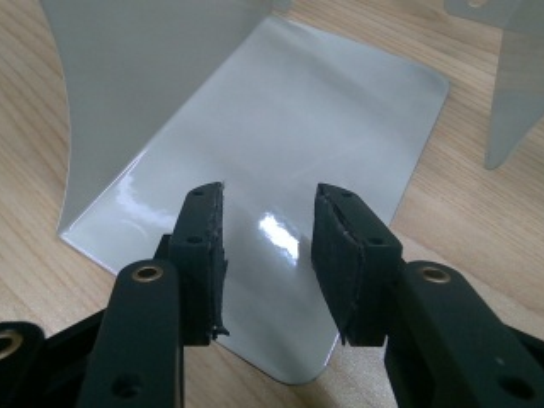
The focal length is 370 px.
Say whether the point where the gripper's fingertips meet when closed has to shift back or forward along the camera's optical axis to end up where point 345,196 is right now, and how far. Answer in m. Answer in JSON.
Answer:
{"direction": "back", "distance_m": 0.026}

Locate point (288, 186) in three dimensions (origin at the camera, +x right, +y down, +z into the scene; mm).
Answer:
(5, -6, 125)

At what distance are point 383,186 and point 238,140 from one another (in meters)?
0.05

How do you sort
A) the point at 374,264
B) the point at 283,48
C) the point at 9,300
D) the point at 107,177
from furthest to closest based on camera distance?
the point at 283,48 > the point at 107,177 > the point at 9,300 > the point at 374,264

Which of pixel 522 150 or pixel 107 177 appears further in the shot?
pixel 522 150

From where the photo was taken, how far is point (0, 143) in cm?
12.5

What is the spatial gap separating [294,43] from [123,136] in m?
0.09

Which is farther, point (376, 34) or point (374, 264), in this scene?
point (376, 34)

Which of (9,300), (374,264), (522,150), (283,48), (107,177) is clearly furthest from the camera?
(283,48)

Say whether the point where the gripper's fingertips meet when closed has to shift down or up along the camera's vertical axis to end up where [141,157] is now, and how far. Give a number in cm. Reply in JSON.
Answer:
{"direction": "up", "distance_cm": 2.3}

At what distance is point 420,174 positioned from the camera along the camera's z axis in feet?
0.43

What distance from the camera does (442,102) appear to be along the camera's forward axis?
0.15 metres

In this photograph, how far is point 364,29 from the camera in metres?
0.17

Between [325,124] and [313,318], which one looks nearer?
[313,318]

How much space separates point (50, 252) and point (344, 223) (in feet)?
0.29

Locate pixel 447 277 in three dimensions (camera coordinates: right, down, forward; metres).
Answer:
(0.029, 0.012, 0.063)

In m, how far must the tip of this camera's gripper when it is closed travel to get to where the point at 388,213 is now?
0.04

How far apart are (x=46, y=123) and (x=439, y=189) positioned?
14.3cm

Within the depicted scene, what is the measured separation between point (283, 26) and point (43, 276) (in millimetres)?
142

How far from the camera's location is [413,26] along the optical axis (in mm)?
175

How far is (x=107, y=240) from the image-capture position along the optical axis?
0.11 meters

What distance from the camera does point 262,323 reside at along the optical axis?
4.00 inches

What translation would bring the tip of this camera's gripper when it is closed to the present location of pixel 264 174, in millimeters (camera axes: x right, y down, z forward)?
(-1, -17, 14)

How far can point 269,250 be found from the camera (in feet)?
0.37

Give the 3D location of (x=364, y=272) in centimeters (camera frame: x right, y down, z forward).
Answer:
(1.6, 1.2, 6.8)

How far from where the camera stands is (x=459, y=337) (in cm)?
5.1

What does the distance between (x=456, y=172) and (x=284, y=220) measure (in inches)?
2.50
